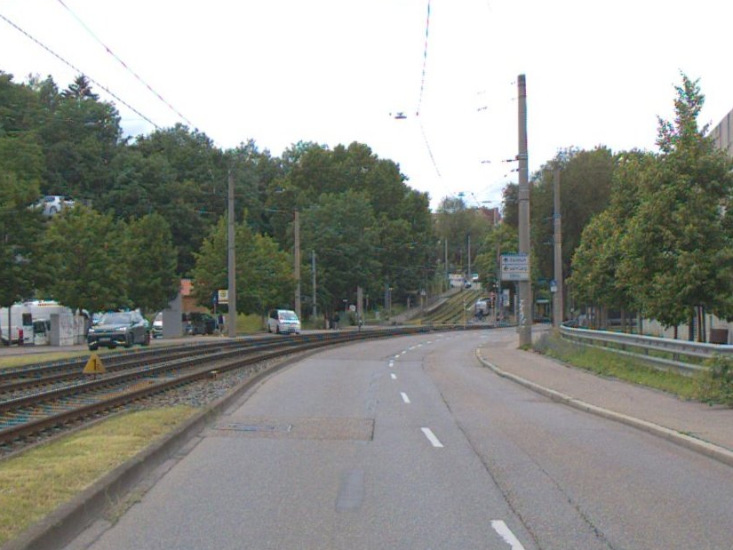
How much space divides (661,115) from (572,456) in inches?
894

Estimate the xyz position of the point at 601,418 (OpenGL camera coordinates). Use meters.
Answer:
(3.60, -2.11, -22.03)

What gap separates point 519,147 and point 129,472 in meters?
50.2

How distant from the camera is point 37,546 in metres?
8.52

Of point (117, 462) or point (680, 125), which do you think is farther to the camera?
point (680, 125)

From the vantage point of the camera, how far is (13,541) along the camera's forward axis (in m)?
8.62

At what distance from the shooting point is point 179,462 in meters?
15.0

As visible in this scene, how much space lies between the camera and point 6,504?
406 inches

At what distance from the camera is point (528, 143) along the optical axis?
2411 inches

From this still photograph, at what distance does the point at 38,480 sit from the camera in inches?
458

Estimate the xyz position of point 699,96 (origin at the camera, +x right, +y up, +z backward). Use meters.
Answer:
(8.63, 4.41, -37.30)

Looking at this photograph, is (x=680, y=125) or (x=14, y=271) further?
(x=14, y=271)

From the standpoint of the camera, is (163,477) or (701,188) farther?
(701,188)

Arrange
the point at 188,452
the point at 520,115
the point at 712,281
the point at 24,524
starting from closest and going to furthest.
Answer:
the point at 24,524 < the point at 188,452 < the point at 712,281 < the point at 520,115

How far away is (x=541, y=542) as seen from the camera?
9.98m

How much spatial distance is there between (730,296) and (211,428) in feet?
67.2

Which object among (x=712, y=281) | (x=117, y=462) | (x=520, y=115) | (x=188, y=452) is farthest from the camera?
(x=520, y=115)

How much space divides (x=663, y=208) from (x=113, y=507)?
89.7ft

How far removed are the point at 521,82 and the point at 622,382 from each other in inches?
1269

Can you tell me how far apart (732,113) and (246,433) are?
103ft

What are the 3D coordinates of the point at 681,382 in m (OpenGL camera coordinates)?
(6.25, -2.03, -28.37)

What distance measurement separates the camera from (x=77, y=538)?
9583 millimetres

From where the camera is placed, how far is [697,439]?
680 inches
